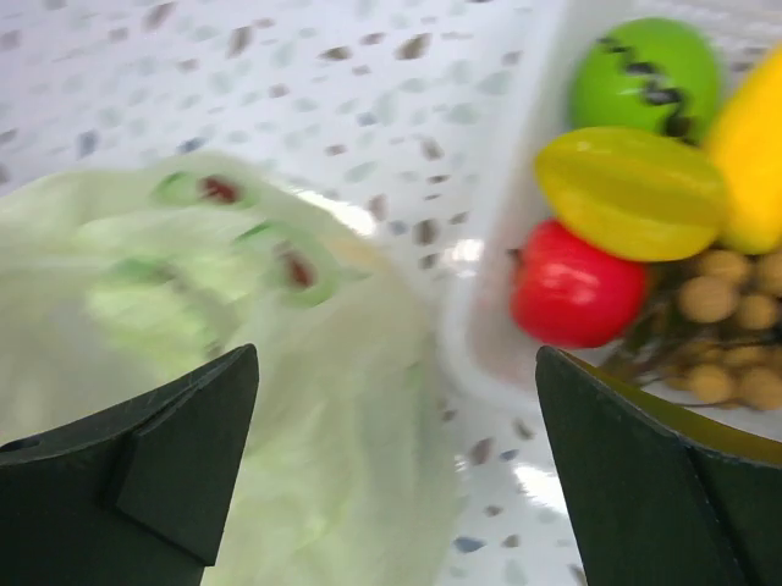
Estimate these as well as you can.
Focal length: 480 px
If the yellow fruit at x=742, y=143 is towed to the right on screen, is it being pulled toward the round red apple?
no
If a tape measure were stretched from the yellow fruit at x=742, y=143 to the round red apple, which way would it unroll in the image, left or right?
left
